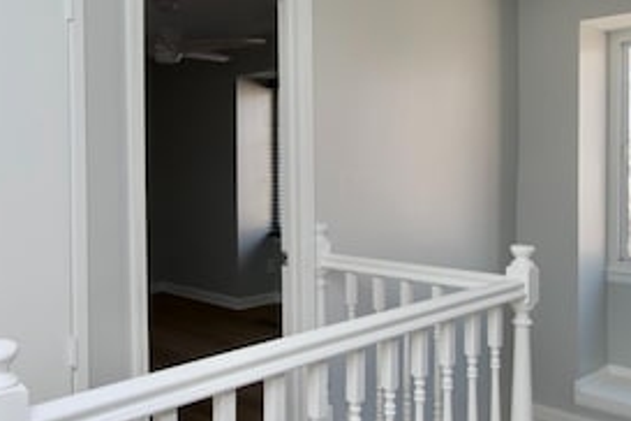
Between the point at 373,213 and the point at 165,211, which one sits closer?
the point at 373,213

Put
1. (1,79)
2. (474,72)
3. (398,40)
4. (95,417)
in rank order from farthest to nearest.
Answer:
(474,72) → (398,40) → (1,79) → (95,417)

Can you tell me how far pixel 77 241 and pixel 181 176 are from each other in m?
4.65

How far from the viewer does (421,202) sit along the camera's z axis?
3.40 metres

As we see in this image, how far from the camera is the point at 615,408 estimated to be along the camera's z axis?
154 inches

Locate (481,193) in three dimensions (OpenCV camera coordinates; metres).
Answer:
(0.93, -0.12, 3.89)

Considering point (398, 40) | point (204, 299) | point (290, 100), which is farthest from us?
point (204, 299)

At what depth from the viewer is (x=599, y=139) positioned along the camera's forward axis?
13.5 feet

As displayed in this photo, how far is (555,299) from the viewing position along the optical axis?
4074 mm

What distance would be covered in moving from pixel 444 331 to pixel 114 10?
1386 millimetres

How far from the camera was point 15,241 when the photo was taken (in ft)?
5.76

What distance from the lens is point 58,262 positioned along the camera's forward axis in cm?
186

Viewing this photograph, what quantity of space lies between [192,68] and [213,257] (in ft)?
6.16

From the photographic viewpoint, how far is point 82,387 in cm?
193

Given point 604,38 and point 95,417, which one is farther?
point 604,38

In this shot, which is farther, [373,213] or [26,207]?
[373,213]

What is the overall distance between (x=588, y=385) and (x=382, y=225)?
1.80m

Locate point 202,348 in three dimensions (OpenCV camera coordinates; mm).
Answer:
(-864, 998, 4772)

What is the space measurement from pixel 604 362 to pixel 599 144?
132 centimetres

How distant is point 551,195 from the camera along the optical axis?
404 cm

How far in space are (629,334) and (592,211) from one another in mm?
787

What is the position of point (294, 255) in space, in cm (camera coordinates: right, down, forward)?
(-10, 18, 270)

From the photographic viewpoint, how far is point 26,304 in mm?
1791
